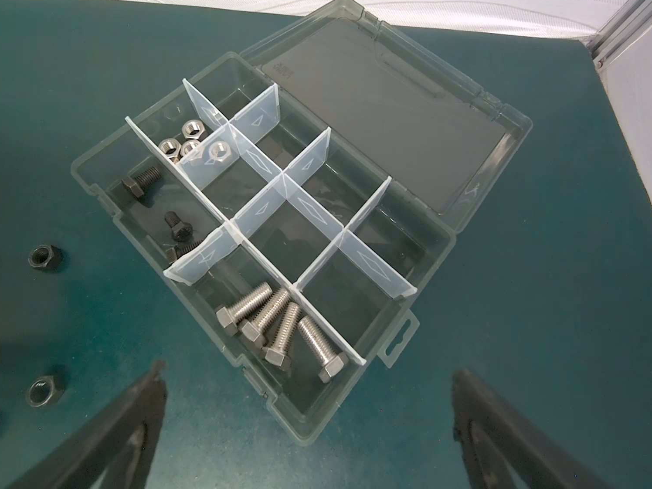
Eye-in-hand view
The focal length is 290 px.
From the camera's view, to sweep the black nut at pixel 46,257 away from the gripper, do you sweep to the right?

no

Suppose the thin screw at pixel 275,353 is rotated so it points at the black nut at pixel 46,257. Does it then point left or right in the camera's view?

left

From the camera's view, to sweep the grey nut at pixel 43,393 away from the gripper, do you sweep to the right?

no

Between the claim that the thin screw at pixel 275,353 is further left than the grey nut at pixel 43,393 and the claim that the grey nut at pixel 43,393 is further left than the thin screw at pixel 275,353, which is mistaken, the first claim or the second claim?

the first claim

